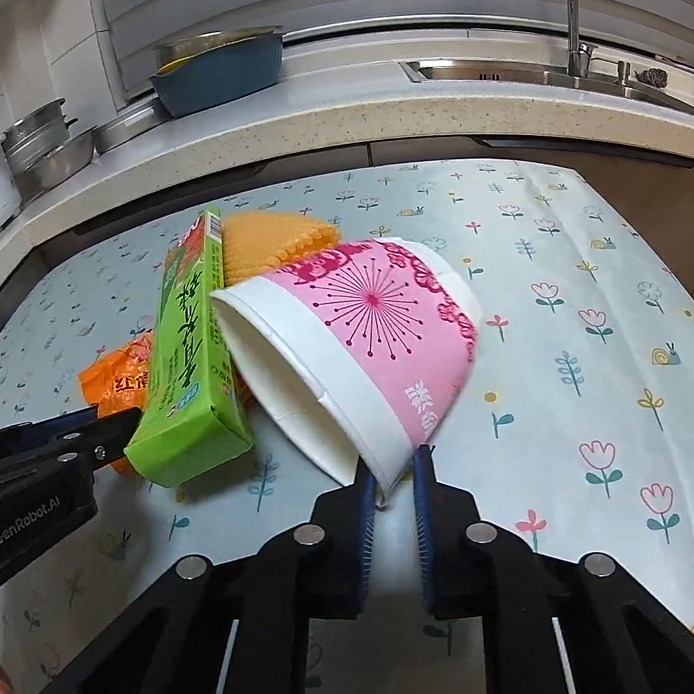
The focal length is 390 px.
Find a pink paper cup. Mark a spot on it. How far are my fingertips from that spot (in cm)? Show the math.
Where the fingertips would meet: at (398, 471), depth ~ 12.9 cm
Pink paper cup: at (354, 344), depth ~ 11.3 cm
Forward = object depth - fingertip depth = 11.3 - 12.9 = -1.6 cm
Right of the fingertips ~ -1.3 cm
Down from the fingertips ~ -4.3 cm
Distance = sqrt(forward**2 + right**2 + down**2) = sqrt((-1.6)**2 + (-1.3)**2 + (-4.3)**2) = 4.8 cm
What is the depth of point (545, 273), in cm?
20.4
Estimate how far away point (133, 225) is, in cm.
36.2
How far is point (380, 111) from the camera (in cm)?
30.4
